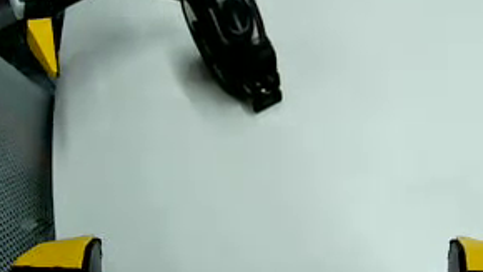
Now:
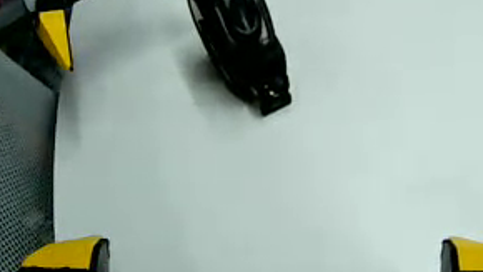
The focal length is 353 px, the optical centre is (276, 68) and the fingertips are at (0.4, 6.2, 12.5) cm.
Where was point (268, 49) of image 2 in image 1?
[260, 48]
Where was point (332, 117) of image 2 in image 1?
[323, 116]
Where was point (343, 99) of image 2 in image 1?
[334, 97]
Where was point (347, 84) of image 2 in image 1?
[337, 83]
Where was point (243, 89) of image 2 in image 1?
[236, 87]
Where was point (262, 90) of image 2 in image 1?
[254, 88]
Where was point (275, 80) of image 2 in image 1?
[267, 78]
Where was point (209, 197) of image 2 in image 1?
[203, 193]
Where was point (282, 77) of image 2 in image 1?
[273, 75]
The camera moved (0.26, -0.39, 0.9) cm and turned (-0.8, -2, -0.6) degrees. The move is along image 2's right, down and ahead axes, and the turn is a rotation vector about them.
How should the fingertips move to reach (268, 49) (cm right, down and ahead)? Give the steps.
Same point in image 1: (260, 48)
Lens distortion: small
Corrected for the turn = (260, 48) rotated by (0.8, 2, 0.6) degrees = (273, 43)
Parallax in y = 43 - 49 = -6 px, too small to triangulate
Depth: about 23.8 cm
Right of the camera = (x - centre x) * depth / focal length = (268 - 276) * 23.8 / 353 = -0.5 cm
Down from the camera = (y - centre y) * depth / focal length = (49 - 68) * 23.8 / 353 = -1.3 cm
Offset = (right, down, depth) - fingertips = (-0.5, -1.3, 23.8) - (0.4, 6.2, 12.5) = (-0.9, -7.5, 11.3) cm
If I closed now, would that point be between the fingertips? no
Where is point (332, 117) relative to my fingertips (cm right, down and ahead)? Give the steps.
Same point in image 1: (323, 116)
Lens distortion: small
Corrected for the turn = (323, 116) rotated by (0.8, 2, 0.6) degrees = (335, 112)
Parallax in y = 112 - 117 = -5 px, too small to triangulate
Depth: about 21.5 cm
Right of the camera = (x - centre x) * depth / focal length = (332 - 276) * 21.5 / 353 = 3.4 cm
Down from the camera = (y - centre y) * depth / focal length = (117 - 68) * 21.5 / 353 = 3.0 cm
Offset = (right, down, depth) - fingertips = (3.4, 3.0, 21.5) - (0.4, 6.2, 12.5) = (3.0, -3.2, 9.0) cm
If I closed now, would that point be between the fingertips? no
